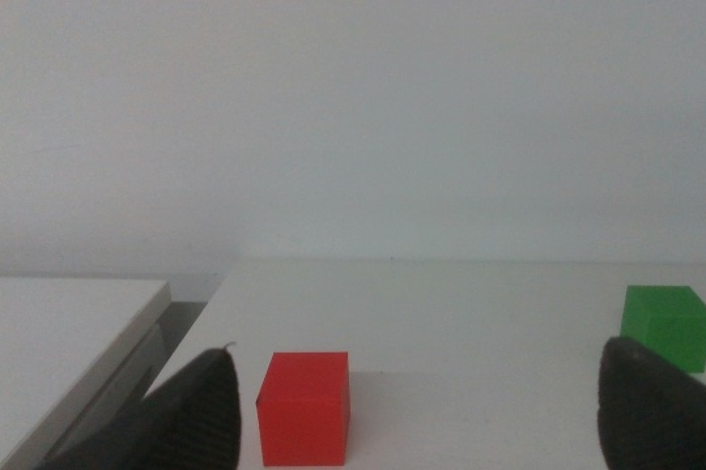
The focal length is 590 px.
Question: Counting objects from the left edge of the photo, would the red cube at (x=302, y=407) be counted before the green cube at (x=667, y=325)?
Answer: Yes.

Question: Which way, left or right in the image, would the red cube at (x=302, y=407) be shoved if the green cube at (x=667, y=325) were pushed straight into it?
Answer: Left.

